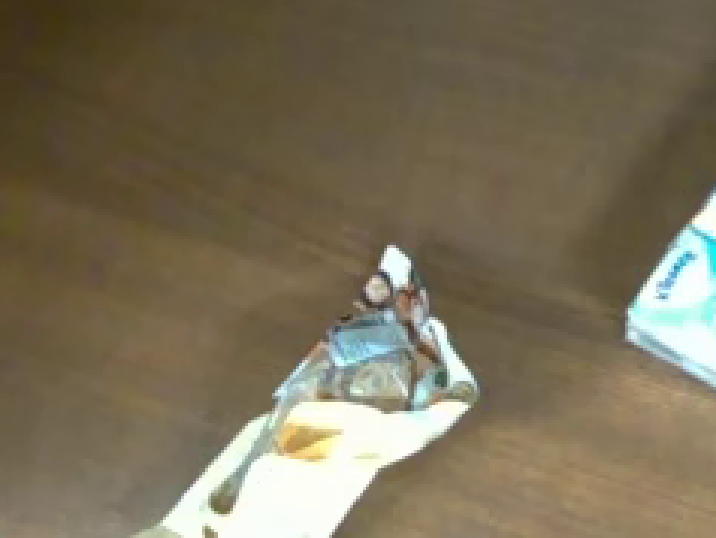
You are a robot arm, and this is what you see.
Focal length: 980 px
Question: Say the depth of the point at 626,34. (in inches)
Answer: 22 in

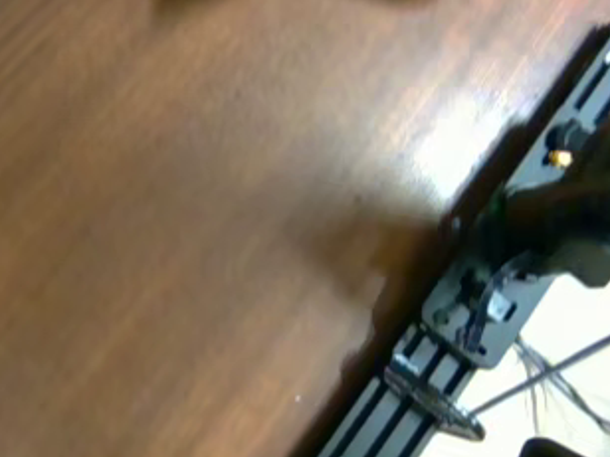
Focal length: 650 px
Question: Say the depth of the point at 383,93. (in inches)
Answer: 20 in

